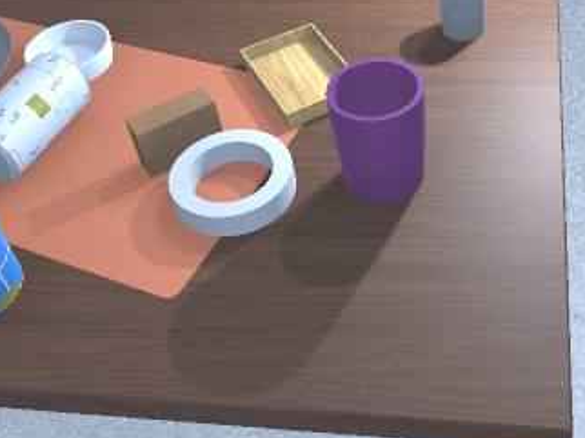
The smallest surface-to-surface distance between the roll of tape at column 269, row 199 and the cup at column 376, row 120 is 0.042 m.
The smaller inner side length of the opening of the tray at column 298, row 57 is 0.078 m.
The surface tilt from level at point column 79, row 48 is 2 degrees.
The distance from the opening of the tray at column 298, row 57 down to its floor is 0.016 m.
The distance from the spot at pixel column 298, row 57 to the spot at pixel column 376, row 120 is 0.255 m.
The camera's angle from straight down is 44 degrees.
